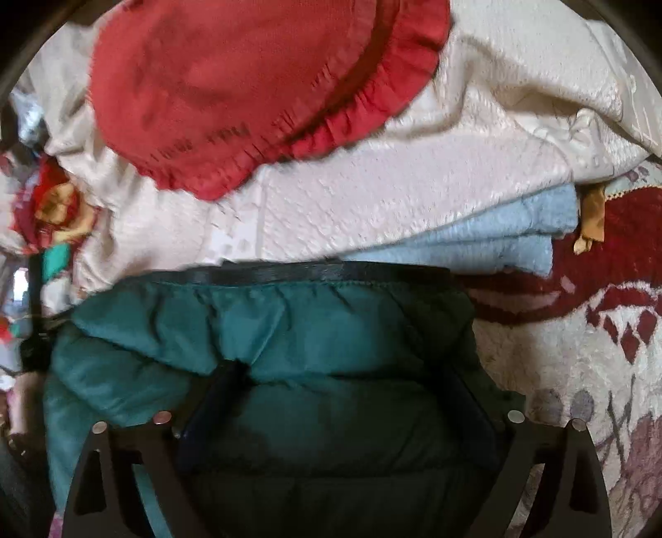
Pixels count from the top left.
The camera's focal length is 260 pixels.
- 0.05 meters — is the spot at pixel column 142, row 311 closer than that to the camera?
- No.
- The spot at pixel column 257, row 358: more than 0.25 meters from the lens or not?
- No.
- What's the depth to the spot at pixel column 177, row 254? A rough figure will do. Tell me briefly.
- 0.26 meters, roughly.
- Is it more than 0.3 meters from the camera to the spot at pixel column 500, row 174?
- No.
- So how far is the spot at pixel column 257, row 358 from the spot at pixel column 142, row 311? A rough figure will do. Tell me briefly.
- roughly 0.09 meters
